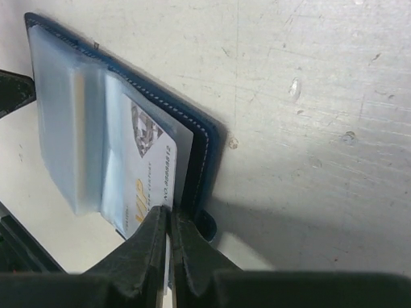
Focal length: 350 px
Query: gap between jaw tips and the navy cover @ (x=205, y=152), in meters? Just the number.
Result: 0.034
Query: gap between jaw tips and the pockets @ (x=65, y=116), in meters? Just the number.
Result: 0.086
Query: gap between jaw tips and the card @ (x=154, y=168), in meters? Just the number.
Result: 0.020
